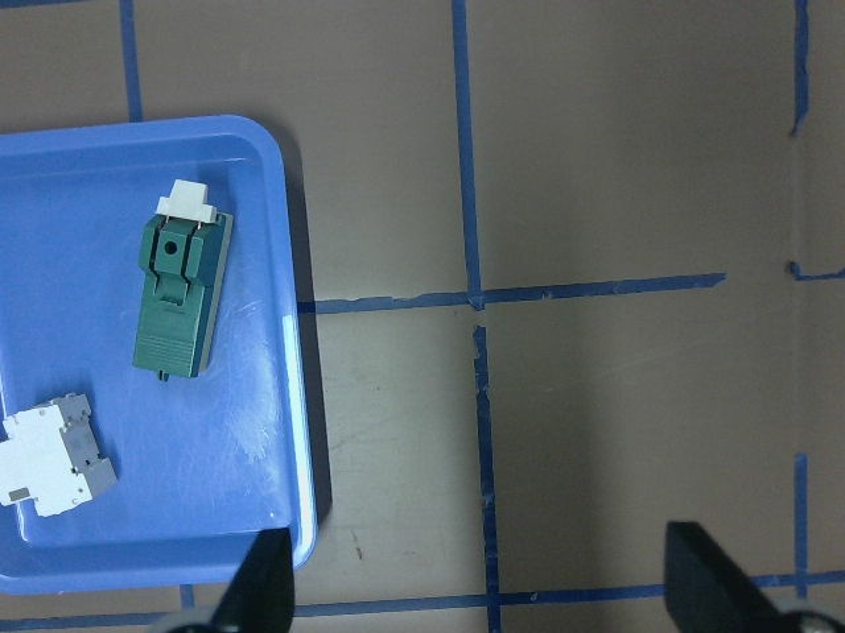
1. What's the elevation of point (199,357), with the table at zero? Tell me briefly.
Its height is 20 mm.
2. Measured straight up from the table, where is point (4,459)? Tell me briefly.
Its height is 37 mm.
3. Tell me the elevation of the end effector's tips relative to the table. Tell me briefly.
I'd estimate 301 mm.
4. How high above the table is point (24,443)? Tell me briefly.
Its height is 37 mm.
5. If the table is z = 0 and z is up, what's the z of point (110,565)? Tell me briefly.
Its height is 19 mm.
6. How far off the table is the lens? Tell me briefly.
The camera is at 455 mm.
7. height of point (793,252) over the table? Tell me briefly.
It's 0 mm up.
